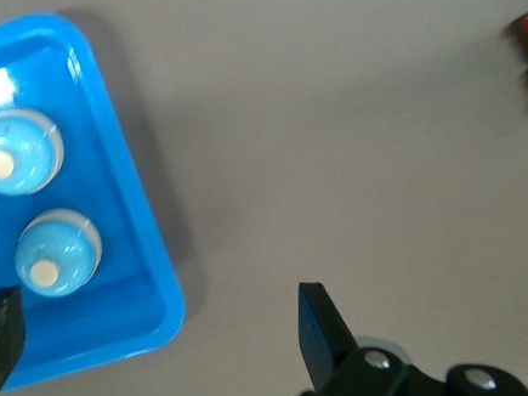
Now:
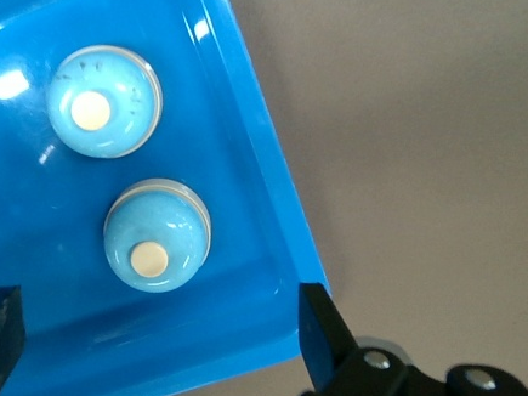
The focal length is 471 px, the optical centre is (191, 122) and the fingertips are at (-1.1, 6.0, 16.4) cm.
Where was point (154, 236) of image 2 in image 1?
[48, 256]
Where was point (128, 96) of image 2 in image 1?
[29, 152]
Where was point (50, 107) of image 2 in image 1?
out of view
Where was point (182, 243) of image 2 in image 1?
[71, 260]
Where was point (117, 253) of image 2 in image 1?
[23, 267]
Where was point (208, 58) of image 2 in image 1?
[95, 124]
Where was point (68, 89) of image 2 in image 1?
out of view
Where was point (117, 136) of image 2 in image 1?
[24, 180]
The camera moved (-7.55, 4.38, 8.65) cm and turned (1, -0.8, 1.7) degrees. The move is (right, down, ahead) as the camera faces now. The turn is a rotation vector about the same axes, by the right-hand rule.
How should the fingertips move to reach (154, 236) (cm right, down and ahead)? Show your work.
Match in image 1: (48, 256)
Lens distortion: small
Without the rotation = (48, 256) rotated by (-1, 0.8, -1.7) degrees = (59, 268)
Parallax in x = 59 - 154 = -95 px
Pixels from centre = 59 - 191 = -132 px
Depth = (focal length * move right - pixels from centre * move ahead) / parallax = (471 * (-7.55) - (-132) * 8.65) / (-95) = (-3556.05 - (-1141.8)) / (-95) = -2414.25 / (-95) = 25.4 cm
Right of the camera = (x - centre x) * depth / focal length = (154 - 191) * 25.4 / 471 = -2.0 cm
Down from the camera = (y - centre y) * depth / focal length = (236 - 122) * 25.4 / 471 = 6.1 cm
Offset = (right, down, depth) - fingertips = (-2.0, 6.1, 25.4) - (-1.1, 6.0, 16.4) = (-0.9, 0.1, 9.0) cm
If I closed now, would that point be between the fingertips? no
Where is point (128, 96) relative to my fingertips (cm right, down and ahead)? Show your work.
Match in image 1: (29, 152)
Lens distortion: small
Without the rotation = (29, 152) rotated by (-1, 0.8, -1.7) degrees = (37, 165)
Parallax in x = 37 - 128 = -91 px
Pixels from centre = 37 - 191 = -154 px
Depth = (focal length * move right - pixels from centre * move ahead) / parallax = (471 * (-7.55) - (-154) * 8.65) / (-91) = (-3556.05 - (-1332.1)) / (-91) = -2223.95 / (-91) = 24.4 cm
Right of the camera = (x - centre x) * depth / focal length = (128 - 191) * 24.4 / 471 = -3.3 cm
Down from the camera = (y - centre y) * depth / focal length = (96 - 122) * 24.4 / 471 = -1.3 cm
Offset = (right, down, depth) - fingertips = (-3.3, -1.3, 24.4) - (-1.1, 6.0, 16.4) = (-2.2, -7.3, 8.0) cm
If I closed now, would that point be between the fingertips? no
